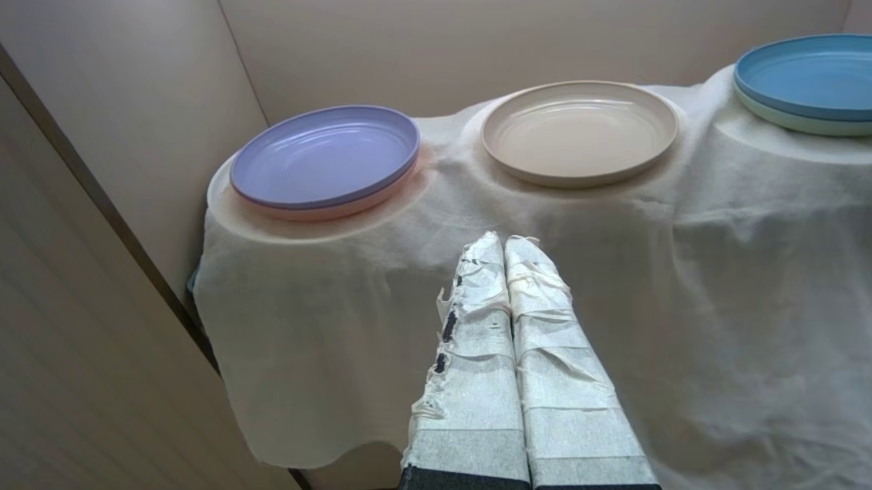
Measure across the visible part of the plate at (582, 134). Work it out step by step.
True size: about 20.0 cm
Edges: (482, 134), (677, 134)
Size in the image = 677 - 482 = 195 px
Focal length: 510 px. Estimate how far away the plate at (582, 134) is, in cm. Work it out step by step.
Distance from the camera = focal length * true size / size in the image = 510 * 20.0 / 195 = 52.3 cm
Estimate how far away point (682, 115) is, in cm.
52.8
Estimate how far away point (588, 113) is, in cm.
56.4
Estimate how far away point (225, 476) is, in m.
0.669
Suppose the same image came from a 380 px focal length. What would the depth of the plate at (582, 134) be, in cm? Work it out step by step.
Distance from the camera = focal length * true size / size in the image = 380 * 20.0 / 195 = 39.0 cm
